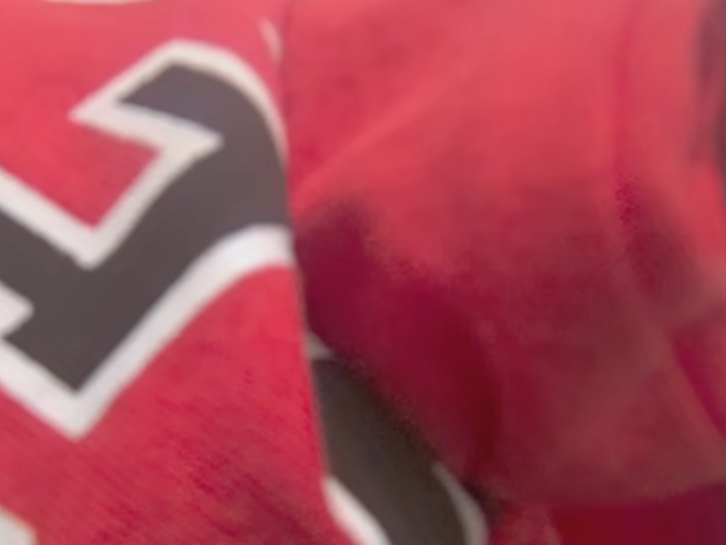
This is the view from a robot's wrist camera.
distance camera to point x=271, y=470 (inches)	2.1
point x=115, y=367 depth value (inches)	2.0
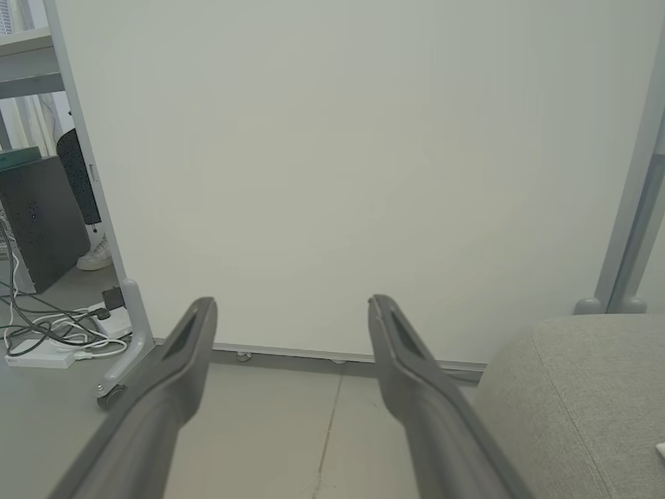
distance camera to point x=319, y=91 (inches)	23.9
point x=555, y=489 depth value (inches)	11.8
